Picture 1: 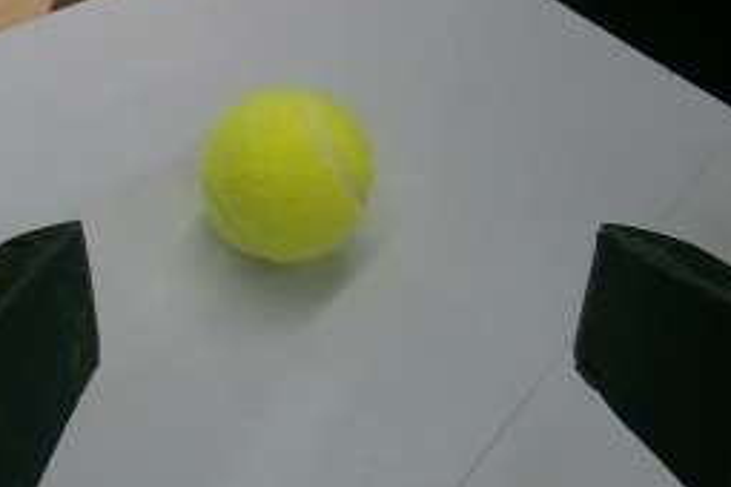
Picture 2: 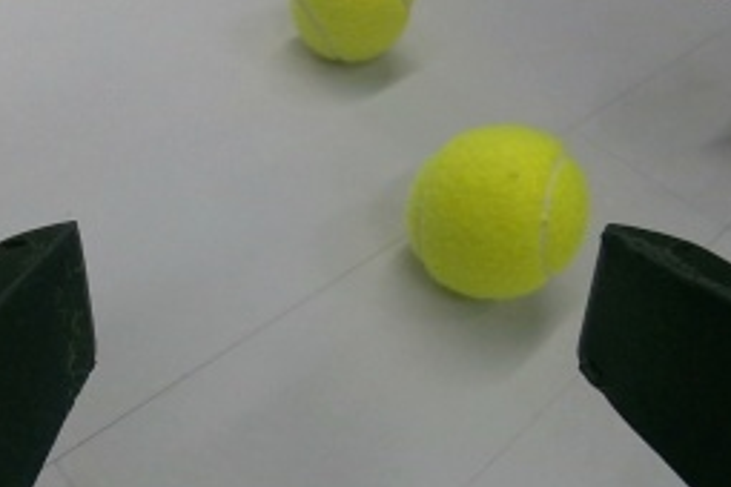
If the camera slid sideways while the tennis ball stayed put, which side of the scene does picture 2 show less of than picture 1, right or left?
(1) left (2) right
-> (2) right
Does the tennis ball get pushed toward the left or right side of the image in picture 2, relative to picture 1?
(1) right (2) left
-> (1) right
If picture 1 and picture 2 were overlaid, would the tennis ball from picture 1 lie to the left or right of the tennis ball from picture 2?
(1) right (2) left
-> (2) left
